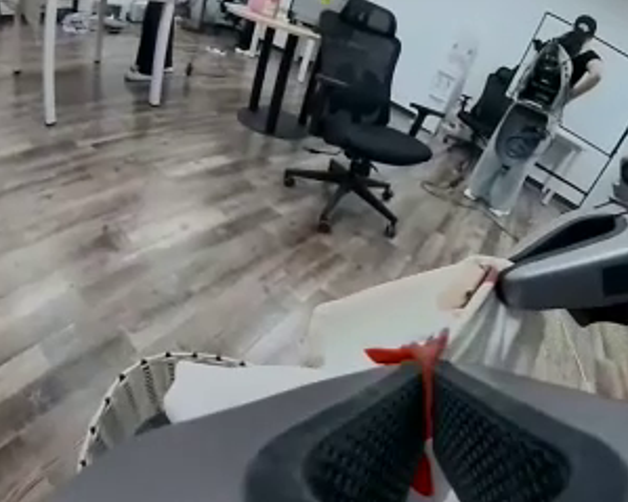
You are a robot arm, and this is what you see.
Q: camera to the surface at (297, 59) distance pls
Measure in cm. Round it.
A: 429cm
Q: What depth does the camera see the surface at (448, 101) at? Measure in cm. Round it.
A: 315cm
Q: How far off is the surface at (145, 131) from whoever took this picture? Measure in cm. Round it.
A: 176cm
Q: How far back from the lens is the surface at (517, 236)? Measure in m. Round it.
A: 1.95m
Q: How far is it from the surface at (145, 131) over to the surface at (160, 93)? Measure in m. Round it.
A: 0.46m
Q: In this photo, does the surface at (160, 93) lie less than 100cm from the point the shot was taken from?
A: no
